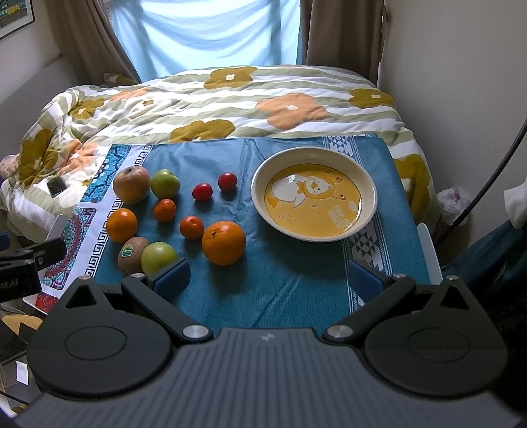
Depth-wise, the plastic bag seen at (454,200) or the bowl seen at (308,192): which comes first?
The bowl.
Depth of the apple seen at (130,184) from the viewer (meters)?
0.378 meters.
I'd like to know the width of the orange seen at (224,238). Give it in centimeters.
5.8 centimeters.
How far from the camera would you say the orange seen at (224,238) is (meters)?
0.310 meters.
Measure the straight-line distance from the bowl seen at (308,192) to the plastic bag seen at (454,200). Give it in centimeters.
70.2 centimeters.
